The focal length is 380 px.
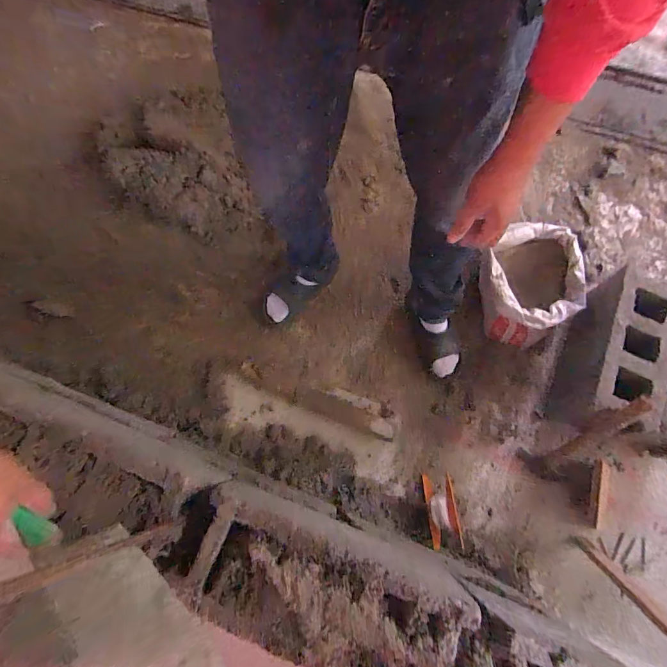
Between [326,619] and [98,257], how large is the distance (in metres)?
1.073

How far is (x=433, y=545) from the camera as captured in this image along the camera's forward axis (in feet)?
2.895

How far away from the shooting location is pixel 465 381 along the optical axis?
3.400ft

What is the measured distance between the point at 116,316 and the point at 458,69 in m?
1.024

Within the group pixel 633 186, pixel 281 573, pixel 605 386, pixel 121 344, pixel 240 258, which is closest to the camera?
pixel 281 573

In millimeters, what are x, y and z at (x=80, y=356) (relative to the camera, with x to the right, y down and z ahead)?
(-672, 60, 1007)

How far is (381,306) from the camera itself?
44.36 inches

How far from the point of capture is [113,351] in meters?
1.043

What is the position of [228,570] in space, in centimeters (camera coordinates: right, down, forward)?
(-13.8, 31.2, 50.1)

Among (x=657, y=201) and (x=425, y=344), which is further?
(x=657, y=201)

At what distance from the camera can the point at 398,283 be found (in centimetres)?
115.7

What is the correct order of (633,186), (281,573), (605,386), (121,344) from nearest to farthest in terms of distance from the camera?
(281,573) → (605,386) → (121,344) → (633,186)

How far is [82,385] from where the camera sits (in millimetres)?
985

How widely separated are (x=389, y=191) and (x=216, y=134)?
578mm

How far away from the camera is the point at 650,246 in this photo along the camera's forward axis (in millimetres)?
1225

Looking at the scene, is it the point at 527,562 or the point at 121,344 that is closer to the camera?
the point at 527,562

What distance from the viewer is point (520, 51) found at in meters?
0.437

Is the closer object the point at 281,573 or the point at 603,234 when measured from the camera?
the point at 281,573

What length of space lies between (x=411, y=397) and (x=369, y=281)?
37.6cm

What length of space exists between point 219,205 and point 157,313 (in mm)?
384

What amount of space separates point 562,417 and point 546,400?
0.185 ft

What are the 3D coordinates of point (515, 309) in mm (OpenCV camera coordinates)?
(454, -60, 947)

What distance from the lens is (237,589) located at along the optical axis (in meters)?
0.490
